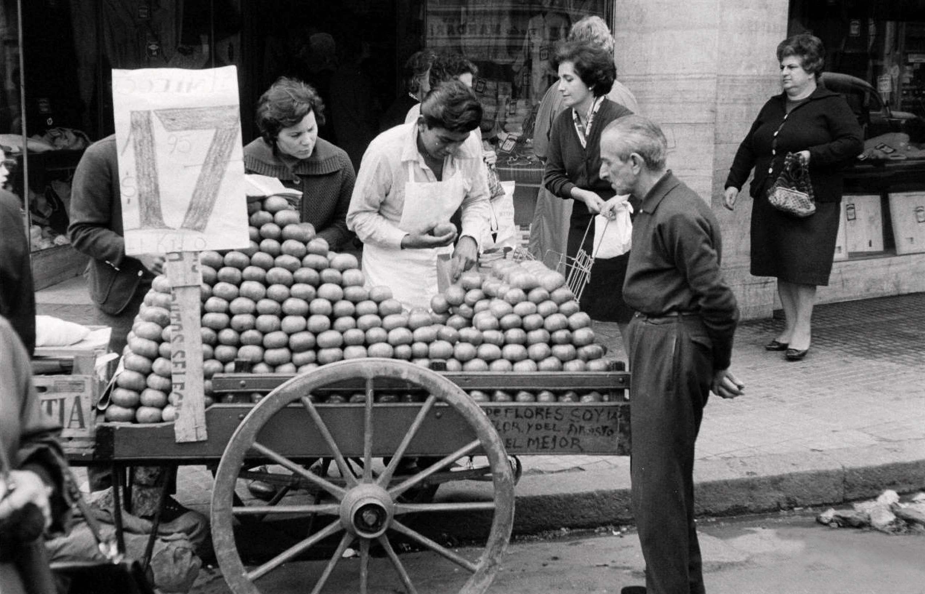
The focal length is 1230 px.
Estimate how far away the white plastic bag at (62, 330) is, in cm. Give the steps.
Endpoints: (35, 330), (90, 330)
Real size ≈ 20.3 cm
Size in the image = 90 − 35 = 55 px
Depth = focal length × real size ÷ size in the image = 1230 × 20.3 ÷ 55 = 454.0 cm
